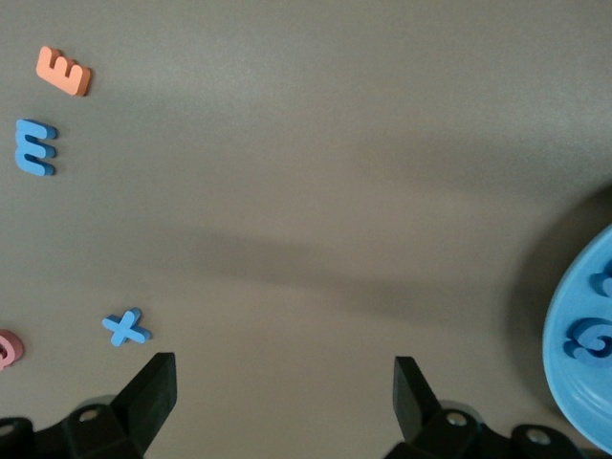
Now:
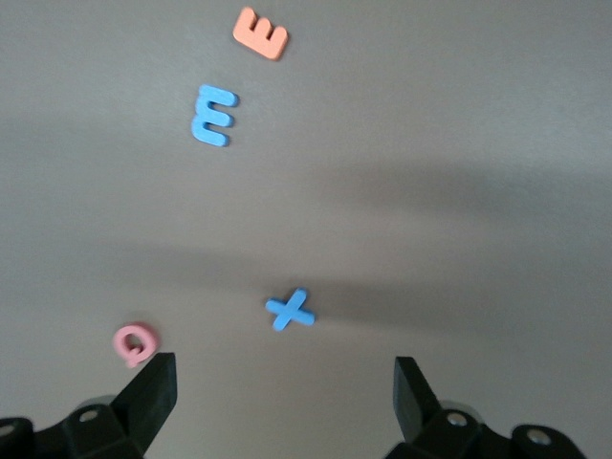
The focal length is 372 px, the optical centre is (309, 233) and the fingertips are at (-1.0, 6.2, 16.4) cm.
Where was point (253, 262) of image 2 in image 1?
[89, 282]
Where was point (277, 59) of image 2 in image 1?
[83, 94]
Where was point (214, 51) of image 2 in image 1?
[27, 86]
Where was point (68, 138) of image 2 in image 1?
out of view
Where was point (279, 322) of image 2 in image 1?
[116, 339]
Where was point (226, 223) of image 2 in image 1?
[62, 245]
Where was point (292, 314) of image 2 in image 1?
[125, 332]
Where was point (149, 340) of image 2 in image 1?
[10, 347]
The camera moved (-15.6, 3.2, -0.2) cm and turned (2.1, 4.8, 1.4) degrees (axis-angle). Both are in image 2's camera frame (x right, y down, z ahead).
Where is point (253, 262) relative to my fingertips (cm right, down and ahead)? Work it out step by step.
Match in image 1: (89, 282)
Lens distortion: small
Corrected for the turn = (89, 282) rotated by (-2.1, -4.8, -1.4) degrees = (45, 305)
Disparity in x = 45 - 253 = -208 px
Pixels from centre = 45 - 309 = -264 px
Depth = (focal length * move right - pixels from centre * move ahead) / disparity = (372 * (-15.6) - (-264) * (-0.2)) / (-208) = (-5803.2 - 52.8) / (-208) = -5856 / (-208) = 28.2 cm
Right of the camera = (x - centre x) * depth / focal length = (253 - 309) * 28.2 / 372 = -4.2 cm
Down from the camera = (y - centre y) * depth / focal length = (262 - 233) * 28.2 / 372 = 2.2 cm
From the fingertips = (right, down, depth) - fingertips = (-4.2, 2.2, 28.2) - (-1.0, 6.2, 16.4) = (-3.2, -4.0, 11.8) cm
Is that point where the fingertips would close? no
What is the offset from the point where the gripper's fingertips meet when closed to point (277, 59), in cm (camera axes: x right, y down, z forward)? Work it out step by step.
Match in image 1: (83, 94)
Lens distortion: small
Corrected for the turn = (83, 94) rotated by (-2.1, -4.8, -1.4) degrees = (38, 108)
Disparity in x = 38 - 277 = -239 px
Pixels from centre = 38 - 309 = -271 px
Depth = (focal length * move right - pixels from centre * move ahead) / disparity = (372 * (-15.6) - (-271) * (-0.2)) / (-239) = (-5803.2 - 54.2) / (-239) = -5857.4 / (-239) = 24.5 cm
Right of the camera = (x - centre x) * depth / focal length = (277 - 309) * 24.5 / 372 = -2.1 cm
Down from the camera = (y - centre y) * depth / focal length = (59 - 233) * 24.5 / 372 = -11.5 cm
From the fingertips = (right, down, depth) - fingertips = (-2.1, -11.5, 24.5) - (-1.0, 6.2, 16.4) = (-1.1, -17.7, 8.1) cm
Is that point where the fingertips would close? no
